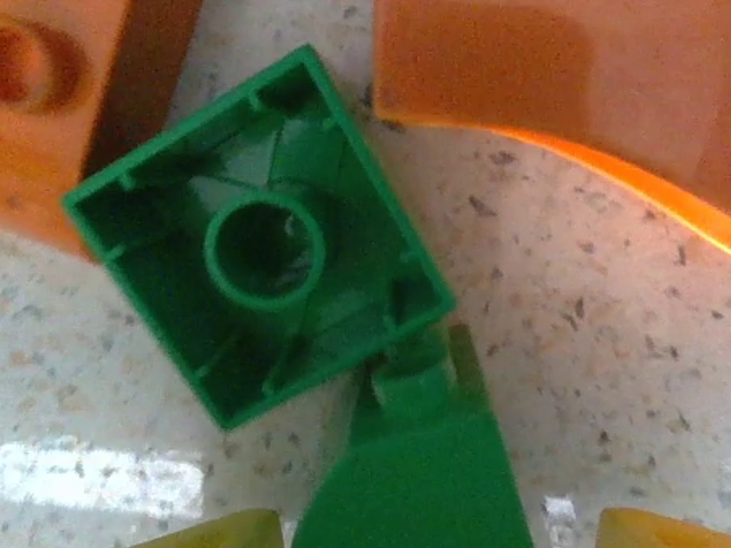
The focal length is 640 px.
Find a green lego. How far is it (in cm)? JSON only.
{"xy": [253, 230], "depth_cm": 7.7}
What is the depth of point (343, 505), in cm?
6.8
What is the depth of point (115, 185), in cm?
6.8
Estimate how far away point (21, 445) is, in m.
0.098
